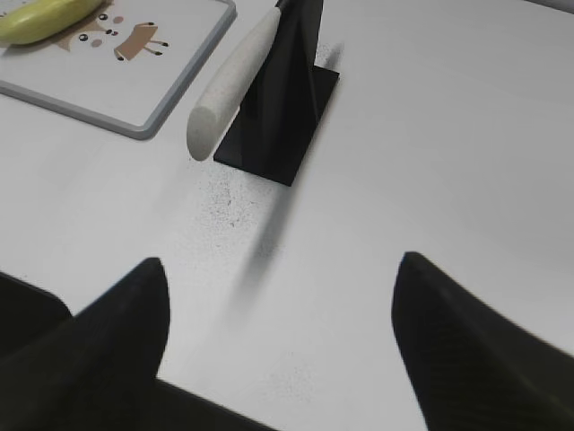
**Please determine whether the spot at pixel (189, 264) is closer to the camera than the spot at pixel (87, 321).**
nope

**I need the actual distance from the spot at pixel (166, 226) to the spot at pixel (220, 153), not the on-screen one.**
8.4 centimeters

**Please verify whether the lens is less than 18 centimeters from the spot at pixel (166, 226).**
nope

